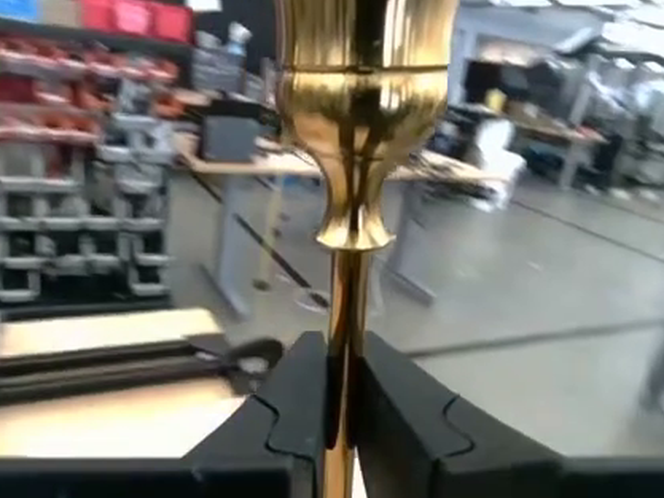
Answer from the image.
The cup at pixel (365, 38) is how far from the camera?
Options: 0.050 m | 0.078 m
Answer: 0.078 m
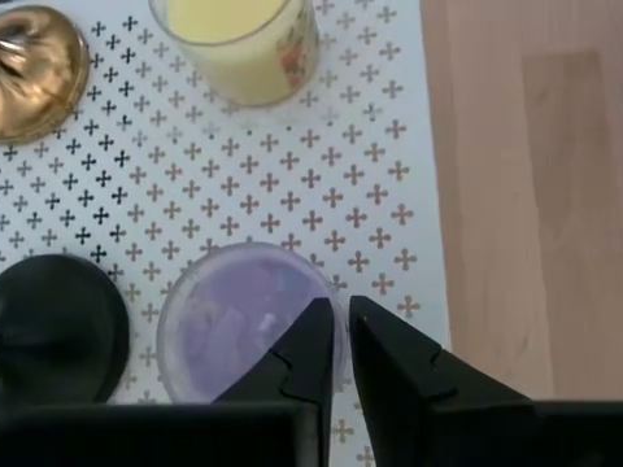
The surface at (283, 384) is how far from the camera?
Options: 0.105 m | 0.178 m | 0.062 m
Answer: 0.062 m
